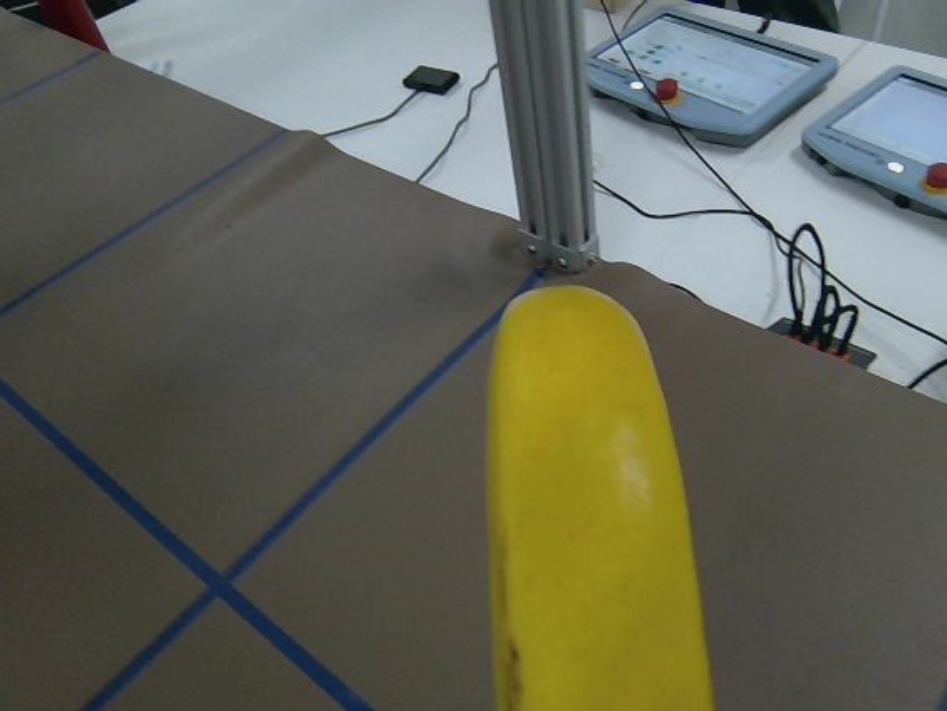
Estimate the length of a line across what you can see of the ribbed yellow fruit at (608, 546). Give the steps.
Real span ≈ 3.6 cm
Endpoints: (490, 552), (690, 543)
Apparent span = √((690 − 490)² + (552 − 543)²) = 200 px
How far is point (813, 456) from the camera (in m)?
0.519
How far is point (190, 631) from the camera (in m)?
0.482
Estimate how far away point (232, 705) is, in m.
0.450
